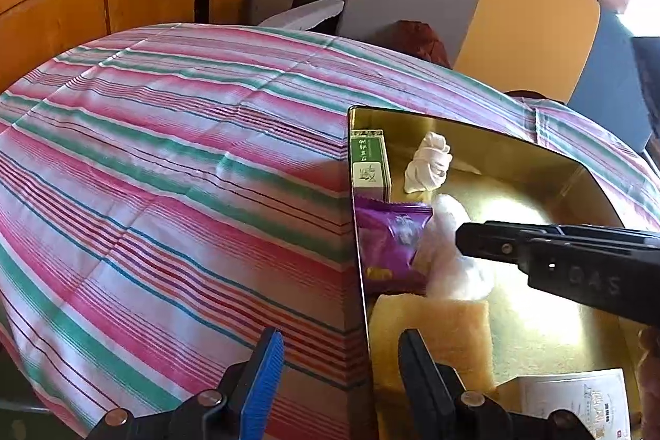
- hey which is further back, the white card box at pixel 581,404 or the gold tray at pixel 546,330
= gold tray
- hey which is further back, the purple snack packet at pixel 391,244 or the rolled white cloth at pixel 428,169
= rolled white cloth
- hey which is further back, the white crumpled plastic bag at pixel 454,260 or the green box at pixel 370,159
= green box
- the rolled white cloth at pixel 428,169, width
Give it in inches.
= 1.2
